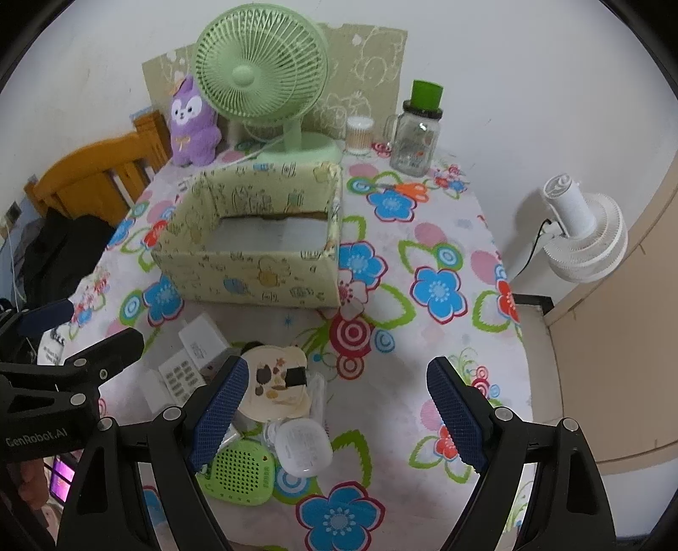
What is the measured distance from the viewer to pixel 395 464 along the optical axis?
215 mm

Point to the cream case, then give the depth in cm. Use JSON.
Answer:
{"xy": [276, 383], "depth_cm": 22.2}

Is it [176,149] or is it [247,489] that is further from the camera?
[176,149]

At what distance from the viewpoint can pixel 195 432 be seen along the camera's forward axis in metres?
0.065

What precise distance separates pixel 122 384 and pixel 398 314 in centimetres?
37.1

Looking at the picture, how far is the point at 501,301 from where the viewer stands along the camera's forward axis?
31.7cm

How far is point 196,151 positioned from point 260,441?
55.0 cm

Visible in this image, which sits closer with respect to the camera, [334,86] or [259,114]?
[259,114]

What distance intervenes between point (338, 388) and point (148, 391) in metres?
0.208

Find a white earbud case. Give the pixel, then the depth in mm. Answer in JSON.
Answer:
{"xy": [302, 443], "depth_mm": 191}

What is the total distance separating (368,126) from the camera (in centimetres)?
43.8

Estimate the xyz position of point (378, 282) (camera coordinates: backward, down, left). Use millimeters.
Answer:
(-328, -10, -52)

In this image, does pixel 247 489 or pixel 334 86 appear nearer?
pixel 247 489

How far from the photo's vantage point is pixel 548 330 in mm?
1068

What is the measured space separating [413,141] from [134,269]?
0.521 m

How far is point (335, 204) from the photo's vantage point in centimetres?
25.9

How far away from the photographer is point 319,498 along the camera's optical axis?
19.6 cm

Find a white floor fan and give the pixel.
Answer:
(584, 237)

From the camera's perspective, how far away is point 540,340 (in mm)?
1043

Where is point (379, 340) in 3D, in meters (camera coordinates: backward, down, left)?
(-0.286, 0.056, -0.048)
